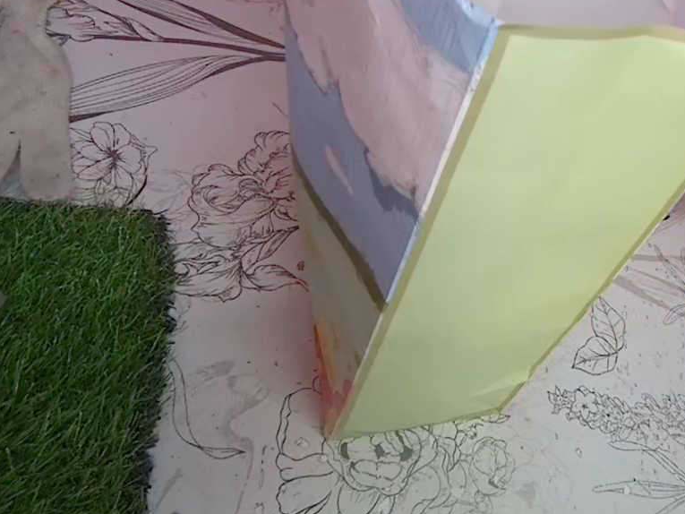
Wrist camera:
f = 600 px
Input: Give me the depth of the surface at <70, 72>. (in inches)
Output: About 18.2 inches from the camera.
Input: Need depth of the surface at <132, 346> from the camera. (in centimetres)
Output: Close to 36.2 centimetres.
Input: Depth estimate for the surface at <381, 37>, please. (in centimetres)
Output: Approximately 17.6 centimetres.
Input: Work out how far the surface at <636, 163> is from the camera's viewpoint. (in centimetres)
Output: Depth: 20.0 centimetres.
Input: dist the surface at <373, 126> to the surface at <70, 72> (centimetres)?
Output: I'd say 33.5 centimetres.
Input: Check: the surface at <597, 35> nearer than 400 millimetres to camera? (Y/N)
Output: Y.
